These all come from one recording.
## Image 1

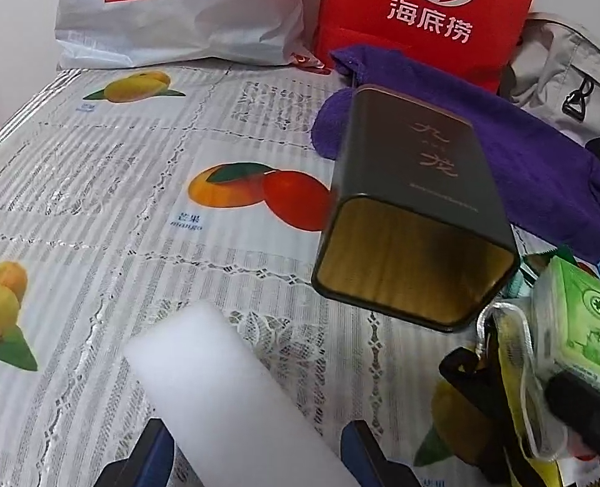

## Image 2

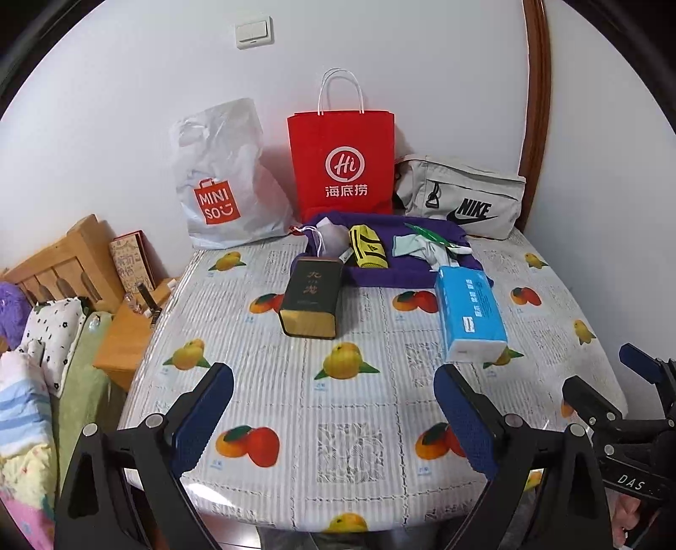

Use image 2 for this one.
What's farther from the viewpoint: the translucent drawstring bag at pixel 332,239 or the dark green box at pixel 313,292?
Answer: translucent drawstring bag
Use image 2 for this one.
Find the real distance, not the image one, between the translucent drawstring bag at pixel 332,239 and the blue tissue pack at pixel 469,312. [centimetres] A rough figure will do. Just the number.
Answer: 28
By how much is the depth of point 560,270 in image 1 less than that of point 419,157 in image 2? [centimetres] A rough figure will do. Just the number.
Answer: 37
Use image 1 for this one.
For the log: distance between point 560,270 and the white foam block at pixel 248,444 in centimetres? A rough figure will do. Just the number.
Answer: 15
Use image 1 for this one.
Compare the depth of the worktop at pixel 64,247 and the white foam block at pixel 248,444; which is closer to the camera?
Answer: white foam block
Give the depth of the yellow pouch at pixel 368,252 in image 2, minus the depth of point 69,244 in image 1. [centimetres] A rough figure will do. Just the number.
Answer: 29
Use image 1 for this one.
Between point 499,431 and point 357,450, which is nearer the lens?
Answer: point 357,450
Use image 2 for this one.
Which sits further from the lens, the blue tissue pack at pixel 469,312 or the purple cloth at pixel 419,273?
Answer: purple cloth
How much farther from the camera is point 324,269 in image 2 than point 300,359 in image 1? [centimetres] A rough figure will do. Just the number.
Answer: 25
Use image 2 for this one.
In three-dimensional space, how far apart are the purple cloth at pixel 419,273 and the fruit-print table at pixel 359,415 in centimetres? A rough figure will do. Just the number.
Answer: 26
